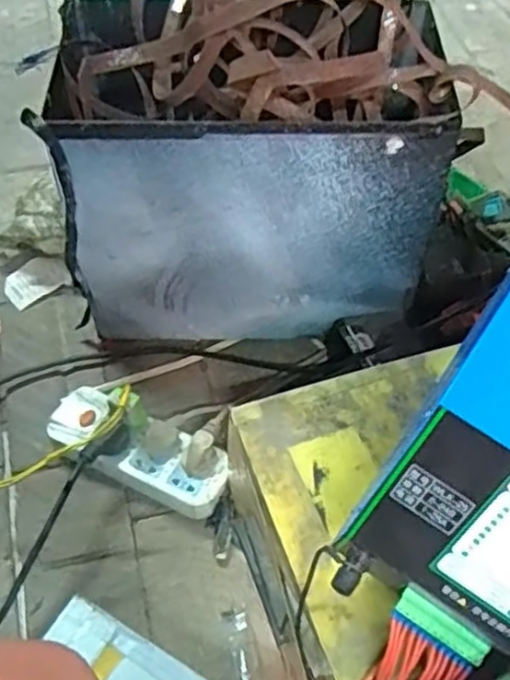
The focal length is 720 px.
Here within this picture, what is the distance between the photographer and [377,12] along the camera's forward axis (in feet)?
2.35

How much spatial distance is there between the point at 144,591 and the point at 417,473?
367mm

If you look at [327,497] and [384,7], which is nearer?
[327,497]

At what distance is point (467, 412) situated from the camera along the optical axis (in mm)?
375

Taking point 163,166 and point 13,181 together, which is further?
point 13,181

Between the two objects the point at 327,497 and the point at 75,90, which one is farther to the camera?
the point at 75,90

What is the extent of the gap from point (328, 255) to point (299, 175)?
0.11 meters

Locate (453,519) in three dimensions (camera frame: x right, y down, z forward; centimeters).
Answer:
(11.3, 10.3, 40.5)

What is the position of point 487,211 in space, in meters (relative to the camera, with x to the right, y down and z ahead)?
(0.301, -0.165, 0.950)

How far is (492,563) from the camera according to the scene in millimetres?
406

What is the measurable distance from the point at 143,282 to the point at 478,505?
0.47 m

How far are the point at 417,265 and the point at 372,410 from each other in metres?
0.21

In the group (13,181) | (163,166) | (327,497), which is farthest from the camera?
(13,181)

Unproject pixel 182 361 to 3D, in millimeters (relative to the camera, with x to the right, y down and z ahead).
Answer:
(-83, 25, 828)

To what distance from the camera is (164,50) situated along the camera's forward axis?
0.68 m

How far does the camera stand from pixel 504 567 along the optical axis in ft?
1.33

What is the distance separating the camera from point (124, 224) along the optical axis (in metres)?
0.70

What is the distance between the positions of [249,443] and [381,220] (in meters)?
0.26

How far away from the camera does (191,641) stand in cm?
64.4

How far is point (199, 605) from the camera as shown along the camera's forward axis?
0.66 m

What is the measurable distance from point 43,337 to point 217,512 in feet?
1.02

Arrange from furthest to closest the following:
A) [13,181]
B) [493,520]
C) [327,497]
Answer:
[13,181] > [327,497] > [493,520]

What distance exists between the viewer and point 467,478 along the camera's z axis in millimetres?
393
